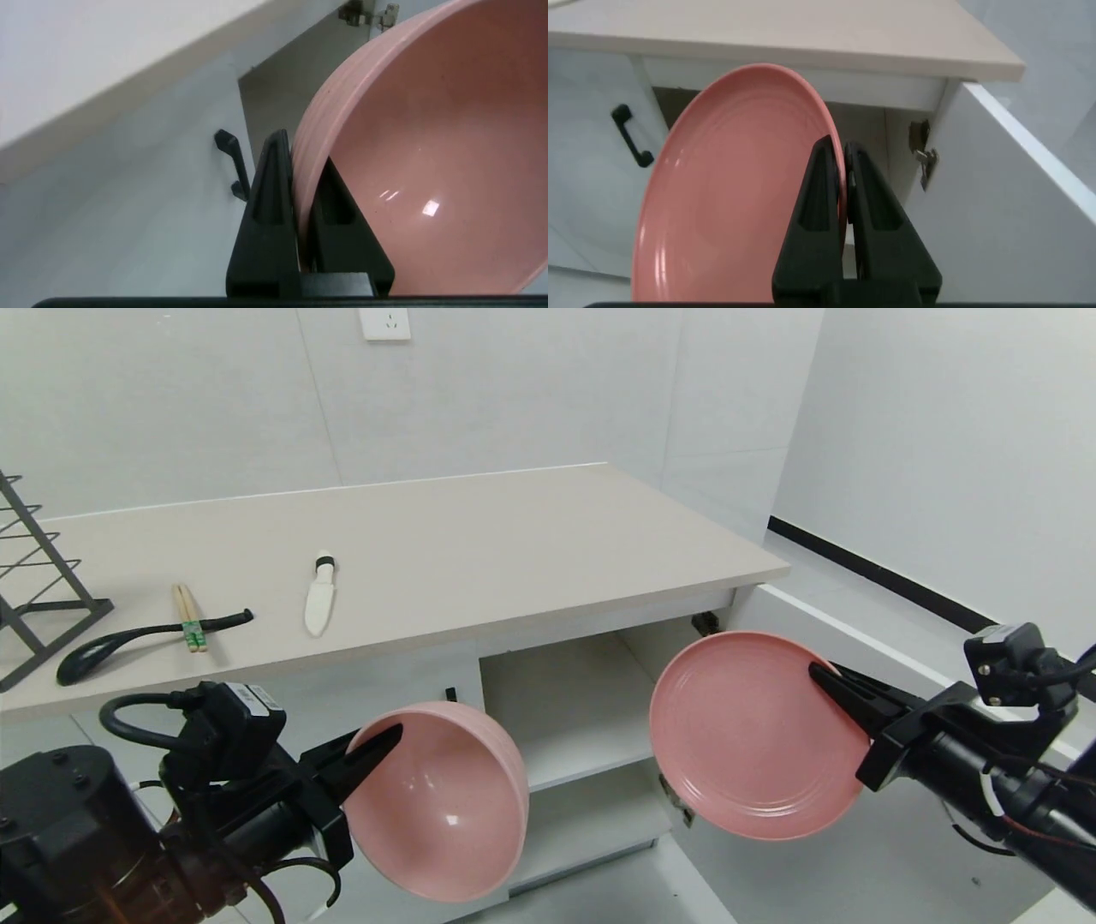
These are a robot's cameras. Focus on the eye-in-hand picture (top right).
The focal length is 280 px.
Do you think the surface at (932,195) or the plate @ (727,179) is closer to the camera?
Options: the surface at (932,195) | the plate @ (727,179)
the plate @ (727,179)
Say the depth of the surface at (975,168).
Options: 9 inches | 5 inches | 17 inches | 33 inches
9 inches
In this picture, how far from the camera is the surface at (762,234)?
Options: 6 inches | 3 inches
6 inches
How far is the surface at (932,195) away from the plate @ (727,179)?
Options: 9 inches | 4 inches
9 inches
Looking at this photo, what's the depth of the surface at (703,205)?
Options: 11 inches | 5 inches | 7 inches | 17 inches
7 inches
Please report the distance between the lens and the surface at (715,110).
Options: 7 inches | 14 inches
7 inches
